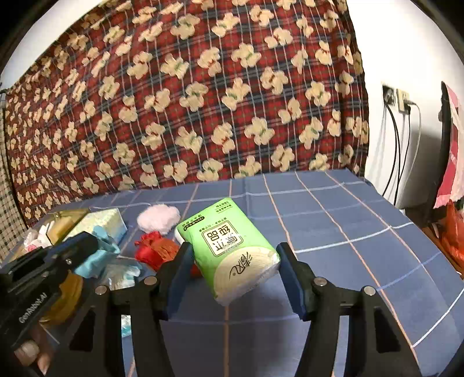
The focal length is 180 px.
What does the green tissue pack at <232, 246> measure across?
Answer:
4.8 cm
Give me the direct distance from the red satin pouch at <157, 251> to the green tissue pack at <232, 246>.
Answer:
12.3 cm
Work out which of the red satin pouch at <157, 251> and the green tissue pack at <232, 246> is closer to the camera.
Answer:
the green tissue pack
